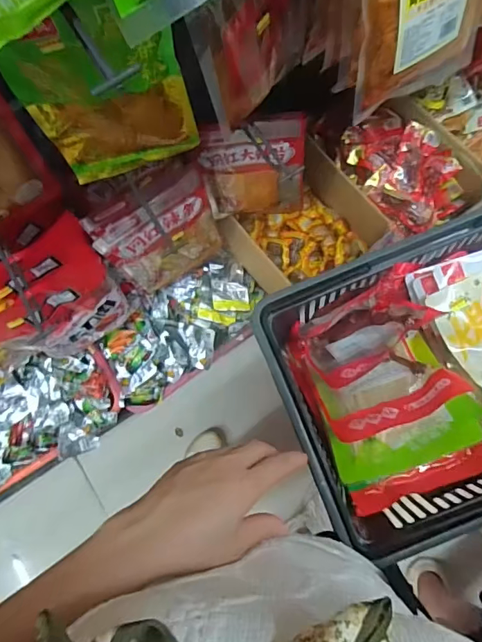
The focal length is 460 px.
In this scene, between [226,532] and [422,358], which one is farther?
[422,358]

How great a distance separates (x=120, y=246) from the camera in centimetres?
70.2

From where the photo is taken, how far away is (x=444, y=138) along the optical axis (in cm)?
96.5

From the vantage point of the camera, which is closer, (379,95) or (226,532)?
(226,532)

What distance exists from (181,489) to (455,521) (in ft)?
1.138

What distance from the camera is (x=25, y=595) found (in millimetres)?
292

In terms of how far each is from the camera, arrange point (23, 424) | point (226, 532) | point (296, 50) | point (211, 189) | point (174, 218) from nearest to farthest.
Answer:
point (226, 532), point (296, 50), point (174, 218), point (211, 189), point (23, 424)

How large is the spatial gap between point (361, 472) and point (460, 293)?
0.841 ft

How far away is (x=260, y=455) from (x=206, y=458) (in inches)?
1.67

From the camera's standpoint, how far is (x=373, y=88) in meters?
0.527

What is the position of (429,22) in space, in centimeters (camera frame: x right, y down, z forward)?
(20.2, -32.0, 47.6)

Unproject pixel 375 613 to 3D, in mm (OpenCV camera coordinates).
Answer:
(52, 112, 180)

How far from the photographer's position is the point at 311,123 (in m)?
1.018

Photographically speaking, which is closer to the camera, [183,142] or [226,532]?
[226,532]

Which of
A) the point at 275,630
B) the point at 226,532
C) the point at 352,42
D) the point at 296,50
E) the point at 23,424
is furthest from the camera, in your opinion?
the point at 23,424

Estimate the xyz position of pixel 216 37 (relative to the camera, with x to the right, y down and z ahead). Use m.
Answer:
(-0.023, -0.270, 0.428)

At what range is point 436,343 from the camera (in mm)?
630

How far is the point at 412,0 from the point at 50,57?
0.360 metres

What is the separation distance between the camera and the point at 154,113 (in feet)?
1.697

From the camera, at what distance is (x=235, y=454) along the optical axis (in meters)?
0.349

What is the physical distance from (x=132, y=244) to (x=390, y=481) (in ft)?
1.607

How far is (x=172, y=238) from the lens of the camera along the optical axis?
29.75 inches

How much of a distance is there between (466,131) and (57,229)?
0.946 meters
